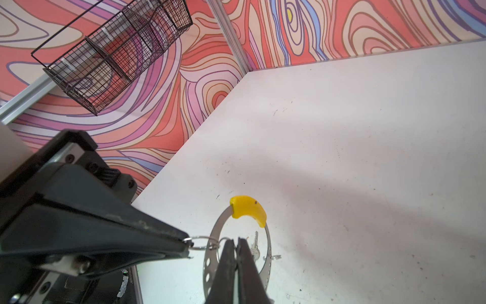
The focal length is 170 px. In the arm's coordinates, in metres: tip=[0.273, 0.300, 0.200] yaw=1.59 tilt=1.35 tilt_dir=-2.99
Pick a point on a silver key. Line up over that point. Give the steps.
Silver key: pixel (257, 251)
Spot straight below the gripper: (231, 248)
Offset right in the image ~ -0.061 m, ignoring height (the point only appears right of the landing spot because of the viewpoint)
Offset up in the image ~ 0.067 m
Image right, in the arm's axes = (cos(yaw), sin(yaw)) = (cos(1.59), sin(1.59)) = (-0.019, 1.000)
Image up, in the arm's axes = (-sin(yaw), cos(yaw)) = (-1.000, -0.019)
Move = offset right * image right + offset up * image up = -0.061 * (-0.019, 1.000) + 0.067 * (-1.000, -0.019) = (-0.066, -0.062) m
Goal = tip + move = (0.273, 0.300) + (-0.066, -0.062) = (0.207, 0.238) m
Distance to move = sqrt((-0.066)**2 + (-0.062)**2) = 0.091 m
Lined up before the move (within 0.02 m)? 0.091 >= 0.02, so no
